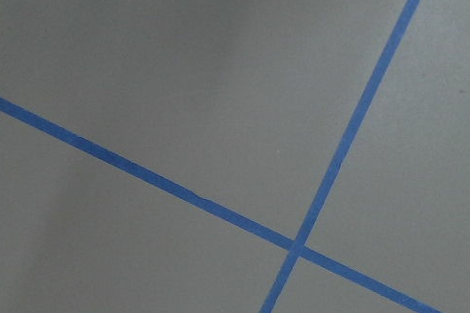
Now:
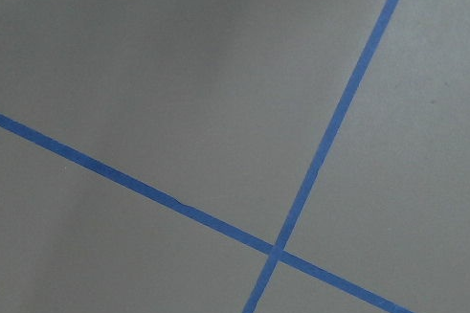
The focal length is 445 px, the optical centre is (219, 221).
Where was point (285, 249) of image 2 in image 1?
[306, 244]
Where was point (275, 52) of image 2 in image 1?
[297, 38]
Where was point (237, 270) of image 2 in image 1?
[256, 266]
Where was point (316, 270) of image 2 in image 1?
[337, 266]
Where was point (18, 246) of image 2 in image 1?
[30, 240]
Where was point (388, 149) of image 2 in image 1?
[414, 141]
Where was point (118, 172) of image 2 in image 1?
[133, 164]
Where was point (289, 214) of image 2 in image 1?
[310, 209]
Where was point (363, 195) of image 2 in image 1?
[387, 189]
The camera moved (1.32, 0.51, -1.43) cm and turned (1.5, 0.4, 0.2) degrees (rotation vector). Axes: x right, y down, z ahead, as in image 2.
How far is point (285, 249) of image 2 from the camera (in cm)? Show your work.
Match in image 1: (306, 244)
Lens distortion: small
Without the rotation = (306, 244) rotated by (-1.5, -0.4, -0.2) degrees = (303, 255)
Shift in x = 303 - 285 = 18 px
Pixels from centre = 303 - 219 = 84 px
Depth = (focal length · move right - pixels from centre · move ahead) / shift = (445 · 1.32 - 84 · (-1.43)) / 18 = (587.4 - (-120.12)) / 18 = 707.52 / 18 = 39.3 cm
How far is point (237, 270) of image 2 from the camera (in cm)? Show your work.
Match in image 1: (256, 266)
Lens distortion: small
Without the rotation = (256, 266) rotated by (-1.5, -0.4, -0.2) degrees = (253, 278)
Shift in x = 253 - 237 = 16 px
Pixels from centre = 253 - 219 = 34 px
Depth = (focal length · move right - pixels from centre · move ahead) / shift = (445 · 1.32 - 34 · (-1.43)) / 16 = (587.4 - (-48.62)) / 16 = 636.02 / 16 = 39.8 cm
